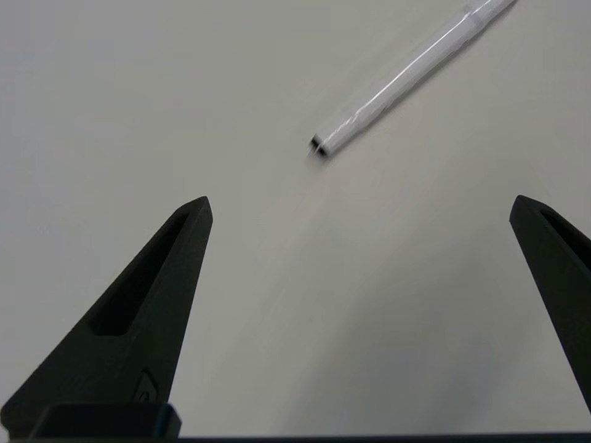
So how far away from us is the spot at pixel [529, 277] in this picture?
215 millimeters.
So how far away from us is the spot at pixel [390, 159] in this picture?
233 millimeters.
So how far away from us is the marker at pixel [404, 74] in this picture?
222 millimeters.
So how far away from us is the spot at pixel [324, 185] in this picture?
241 millimeters.
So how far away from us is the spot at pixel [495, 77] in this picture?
222 millimeters.
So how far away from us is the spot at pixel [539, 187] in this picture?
215 millimeters.
